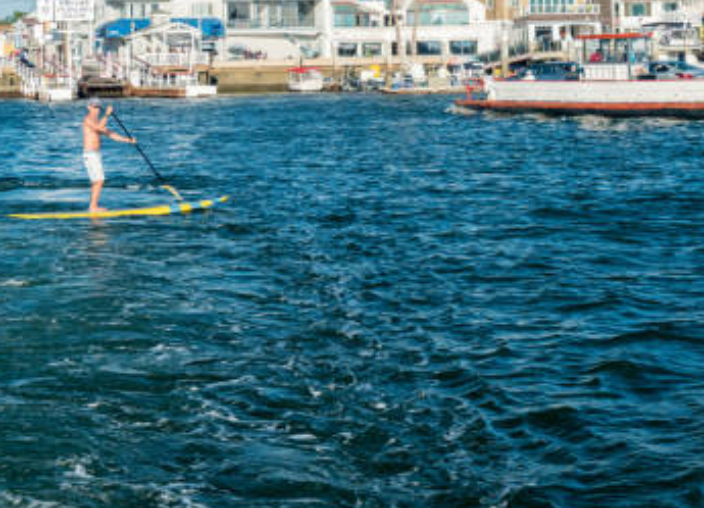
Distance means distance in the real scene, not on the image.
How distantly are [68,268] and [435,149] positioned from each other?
28.7m

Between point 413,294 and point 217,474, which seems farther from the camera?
point 413,294

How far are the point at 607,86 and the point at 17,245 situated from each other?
1668 inches

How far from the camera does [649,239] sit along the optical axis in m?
21.3

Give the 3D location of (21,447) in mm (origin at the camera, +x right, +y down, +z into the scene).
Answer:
(-2681, 1569, 9661)

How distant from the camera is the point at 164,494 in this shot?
8698 millimetres

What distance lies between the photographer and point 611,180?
32.1 meters

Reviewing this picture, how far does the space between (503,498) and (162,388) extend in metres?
4.13

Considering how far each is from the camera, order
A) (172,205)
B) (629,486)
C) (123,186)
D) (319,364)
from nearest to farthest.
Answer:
(629,486), (319,364), (172,205), (123,186)

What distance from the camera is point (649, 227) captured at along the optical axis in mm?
22948

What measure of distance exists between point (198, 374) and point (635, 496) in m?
5.02

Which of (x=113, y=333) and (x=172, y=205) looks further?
(x=172, y=205)

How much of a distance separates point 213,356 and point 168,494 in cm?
418

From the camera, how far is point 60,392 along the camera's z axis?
36.9 feet

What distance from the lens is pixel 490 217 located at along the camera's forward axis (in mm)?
24972

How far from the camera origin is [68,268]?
17.9 metres

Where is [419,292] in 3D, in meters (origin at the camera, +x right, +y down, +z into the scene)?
(0.94, 0.54, 16.45)

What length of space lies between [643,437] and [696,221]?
1465cm

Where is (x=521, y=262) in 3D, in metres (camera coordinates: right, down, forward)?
(2.70, 0.13, 18.88)

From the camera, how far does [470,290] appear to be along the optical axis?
16.5m

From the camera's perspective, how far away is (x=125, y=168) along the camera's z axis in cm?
3702

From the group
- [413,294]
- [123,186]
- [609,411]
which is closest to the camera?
[609,411]

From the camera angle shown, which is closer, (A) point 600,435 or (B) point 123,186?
(A) point 600,435
